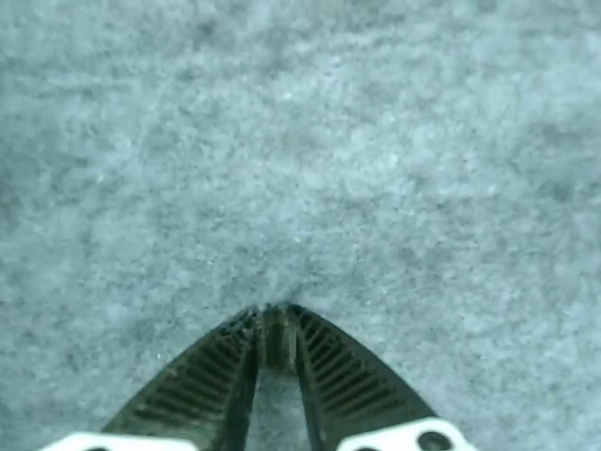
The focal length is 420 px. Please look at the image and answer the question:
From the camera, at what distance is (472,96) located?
11.0cm

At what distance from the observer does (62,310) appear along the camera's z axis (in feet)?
0.39

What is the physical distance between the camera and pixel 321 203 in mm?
114

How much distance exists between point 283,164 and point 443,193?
4.3 cm

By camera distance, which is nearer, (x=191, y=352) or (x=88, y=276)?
(x=191, y=352)

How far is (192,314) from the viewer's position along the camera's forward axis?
0.386 feet

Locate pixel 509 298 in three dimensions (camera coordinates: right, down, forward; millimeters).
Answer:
(53, 19, 115)

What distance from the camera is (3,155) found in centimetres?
11.8

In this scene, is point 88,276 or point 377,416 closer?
point 377,416

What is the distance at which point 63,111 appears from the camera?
0.12 m

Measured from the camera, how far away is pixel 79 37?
115 millimetres

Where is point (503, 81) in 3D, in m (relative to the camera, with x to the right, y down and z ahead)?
(0.050, -0.037, 0.110)

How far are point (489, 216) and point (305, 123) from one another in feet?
0.18

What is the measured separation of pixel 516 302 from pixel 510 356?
15mm

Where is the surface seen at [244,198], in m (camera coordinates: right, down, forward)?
(-0.018, -0.007, 0.115)

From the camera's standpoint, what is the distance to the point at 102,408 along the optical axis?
12.1cm

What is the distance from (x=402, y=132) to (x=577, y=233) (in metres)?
0.05

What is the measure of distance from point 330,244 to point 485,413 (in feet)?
0.21

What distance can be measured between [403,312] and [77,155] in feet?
0.33

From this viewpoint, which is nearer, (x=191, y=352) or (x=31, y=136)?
(x=191, y=352)

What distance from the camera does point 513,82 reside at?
110 millimetres
